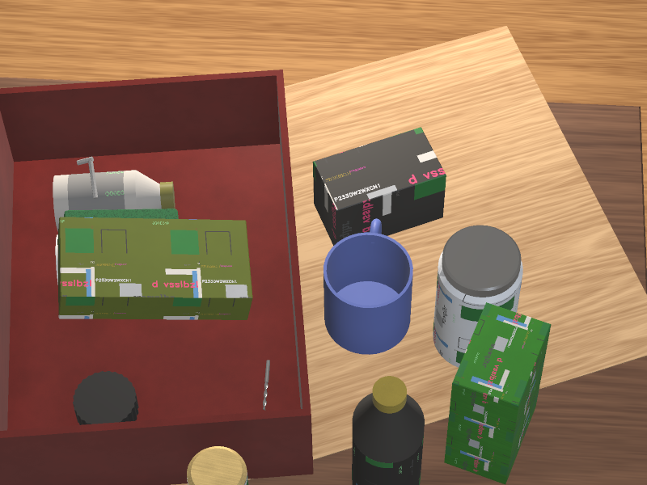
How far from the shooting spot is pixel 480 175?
189.7 cm

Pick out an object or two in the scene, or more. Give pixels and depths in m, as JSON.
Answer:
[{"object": "bottle", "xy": [387, 436], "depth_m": 1.567}]

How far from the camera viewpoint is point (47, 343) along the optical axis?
1785mm

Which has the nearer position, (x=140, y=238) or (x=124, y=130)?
(x=140, y=238)

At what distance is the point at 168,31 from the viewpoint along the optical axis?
9.567 ft

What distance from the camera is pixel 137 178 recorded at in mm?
1826

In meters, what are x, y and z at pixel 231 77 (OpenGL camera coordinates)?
(-0.094, 0.169, -1.821)

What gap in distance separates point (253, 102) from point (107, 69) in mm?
1062

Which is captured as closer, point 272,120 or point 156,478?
point 156,478

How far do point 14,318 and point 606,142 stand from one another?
2.148ft

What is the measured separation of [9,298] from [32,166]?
171 millimetres

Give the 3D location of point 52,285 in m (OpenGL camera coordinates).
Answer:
(-0.276, -0.044, -1.823)

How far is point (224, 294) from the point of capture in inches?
66.01

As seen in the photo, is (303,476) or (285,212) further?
(285,212)

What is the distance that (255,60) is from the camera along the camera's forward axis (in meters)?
2.880

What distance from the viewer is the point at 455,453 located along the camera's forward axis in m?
1.685

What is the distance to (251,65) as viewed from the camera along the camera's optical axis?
2.874m

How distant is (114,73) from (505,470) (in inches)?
54.60
